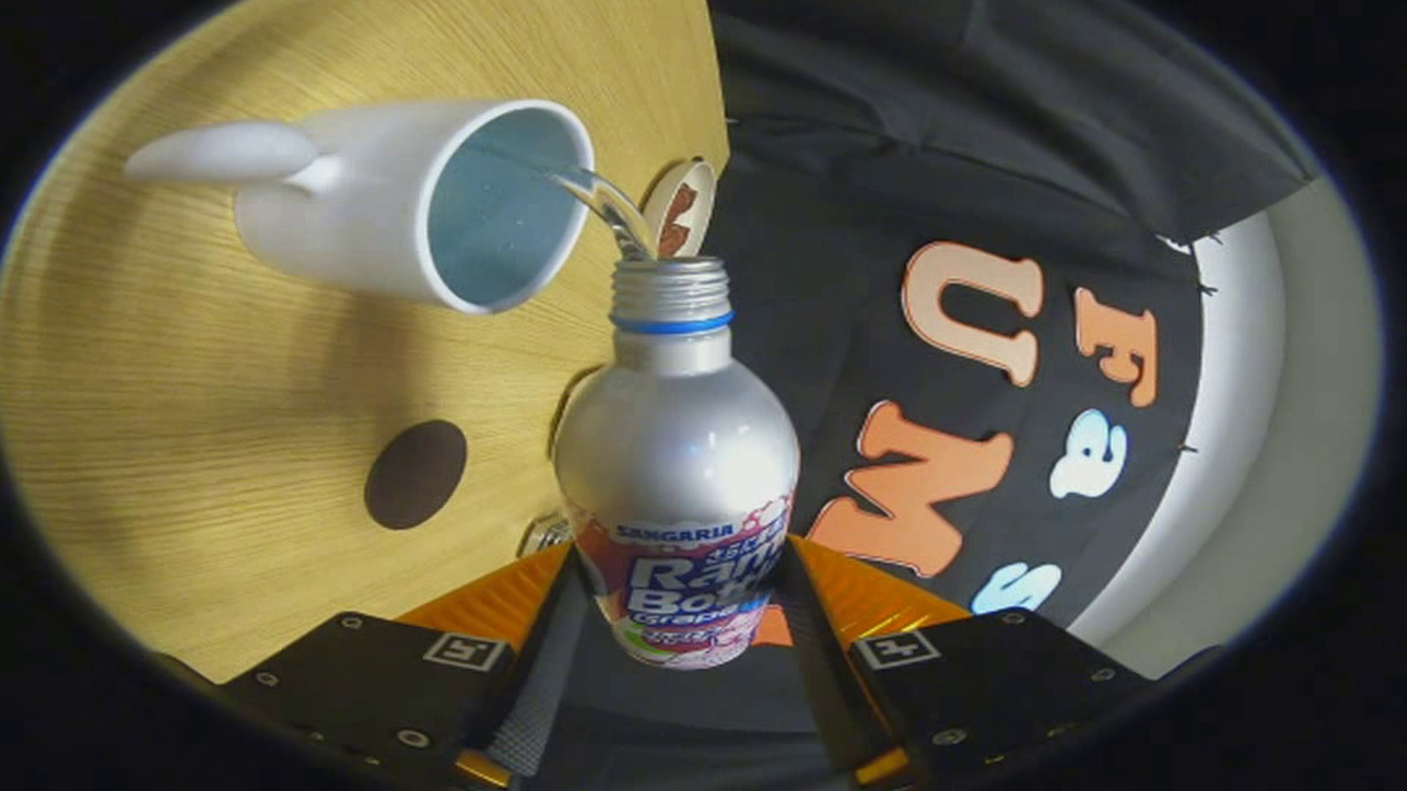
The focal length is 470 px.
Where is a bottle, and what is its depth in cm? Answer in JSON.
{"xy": [674, 439], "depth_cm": 10.2}
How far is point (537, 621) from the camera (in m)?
0.094
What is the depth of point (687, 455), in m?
0.102
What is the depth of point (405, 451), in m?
0.282
